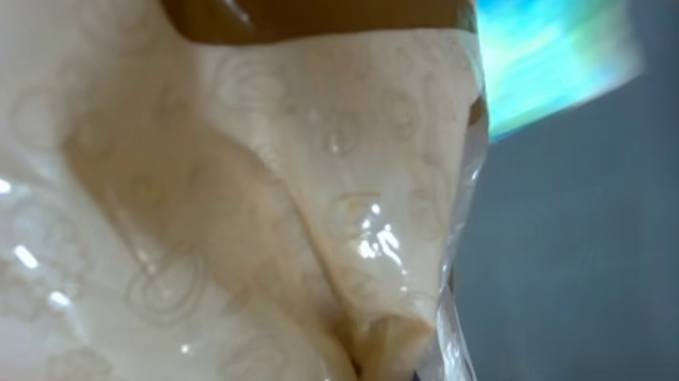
Tell me the distance from the camera to the spot at pixel [639, 142].
A) 0.129 meters B) 0.404 meters C) 0.228 meters
Answer:
C) 0.228 meters
Are the camera and the spot at pixel [604, 266] less than 0.1 meters apart?
A) No B) Yes
Answer:
A) No
Has the spot at pixel [659, 350] got more than 0.6 meters of space between it and the camera?
A) Yes B) No
Answer:
B) No
